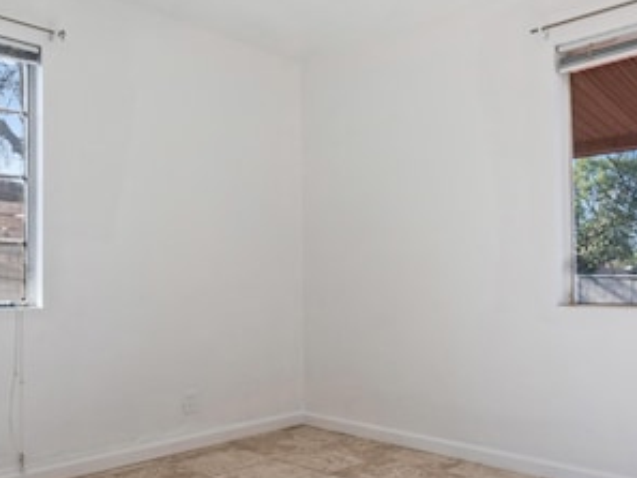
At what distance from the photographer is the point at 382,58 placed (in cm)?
402

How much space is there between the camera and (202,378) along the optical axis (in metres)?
3.80

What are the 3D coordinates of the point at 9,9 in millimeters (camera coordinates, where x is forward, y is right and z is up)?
(3259, -1500, 1103)

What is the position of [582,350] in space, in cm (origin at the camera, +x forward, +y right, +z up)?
(290, 132, -56)

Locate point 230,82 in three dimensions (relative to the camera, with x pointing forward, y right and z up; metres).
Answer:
(4.14, -0.55, 0.99)

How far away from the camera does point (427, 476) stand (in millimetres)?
3049

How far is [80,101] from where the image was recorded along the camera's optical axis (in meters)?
3.44

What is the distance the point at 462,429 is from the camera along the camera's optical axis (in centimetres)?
336

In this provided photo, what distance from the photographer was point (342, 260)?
416 centimetres

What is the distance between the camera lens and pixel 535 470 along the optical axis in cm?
299

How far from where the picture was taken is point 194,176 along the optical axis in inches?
153

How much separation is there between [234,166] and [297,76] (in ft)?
2.99

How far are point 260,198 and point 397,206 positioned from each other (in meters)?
0.98

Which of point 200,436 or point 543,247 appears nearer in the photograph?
point 543,247

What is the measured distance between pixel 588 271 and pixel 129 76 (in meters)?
2.74

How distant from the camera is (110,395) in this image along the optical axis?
3.39 m

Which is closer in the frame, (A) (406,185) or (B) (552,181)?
(B) (552,181)

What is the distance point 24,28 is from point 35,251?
43.7 inches

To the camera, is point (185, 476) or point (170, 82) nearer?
point (185, 476)

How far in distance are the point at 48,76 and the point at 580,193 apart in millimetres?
2806

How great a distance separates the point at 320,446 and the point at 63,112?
2376mm
